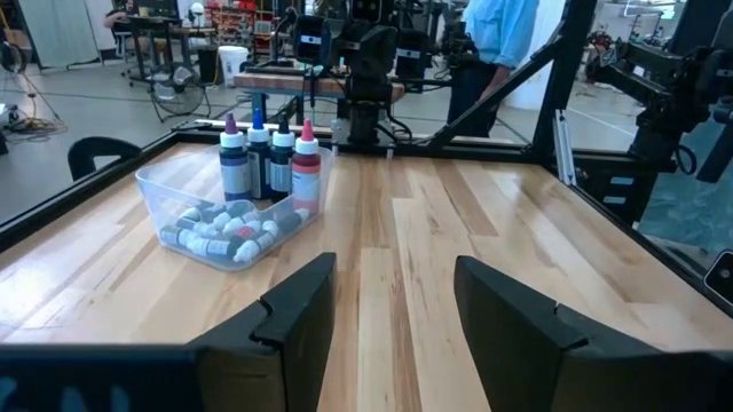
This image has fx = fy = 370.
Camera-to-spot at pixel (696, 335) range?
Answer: It's about 0.348 m away.
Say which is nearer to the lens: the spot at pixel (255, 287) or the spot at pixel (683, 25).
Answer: The spot at pixel (255, 287) is in front.
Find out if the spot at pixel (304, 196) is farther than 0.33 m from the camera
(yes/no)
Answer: Yes.
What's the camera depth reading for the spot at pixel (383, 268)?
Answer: About 0.418 m from the camera.
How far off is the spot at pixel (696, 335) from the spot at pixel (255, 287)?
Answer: Straight line: 0.429 m.
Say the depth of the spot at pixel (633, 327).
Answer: About 0.353 m.
